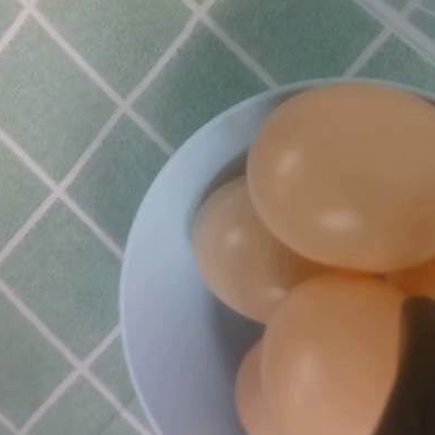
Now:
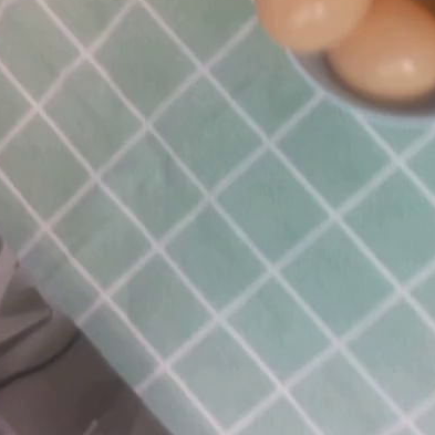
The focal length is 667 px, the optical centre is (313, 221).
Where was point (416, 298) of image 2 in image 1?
out of view
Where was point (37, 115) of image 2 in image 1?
out of view
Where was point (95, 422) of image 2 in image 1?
out of view
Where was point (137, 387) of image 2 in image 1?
out of view
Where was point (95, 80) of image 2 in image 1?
out of view
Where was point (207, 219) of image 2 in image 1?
out of view
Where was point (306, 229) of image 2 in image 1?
out of view
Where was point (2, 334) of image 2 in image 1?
out of view
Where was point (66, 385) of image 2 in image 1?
out of view
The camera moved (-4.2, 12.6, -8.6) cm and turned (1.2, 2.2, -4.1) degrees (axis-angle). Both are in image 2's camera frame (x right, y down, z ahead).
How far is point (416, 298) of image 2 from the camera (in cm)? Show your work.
Same point in image 1: out of view, so can't triangulate
Estimated depth ≈ 31.1 cm
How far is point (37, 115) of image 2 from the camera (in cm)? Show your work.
Same point in image 1: out of view, so can't triangulate
Estimated depth ≈ 34.4 cm
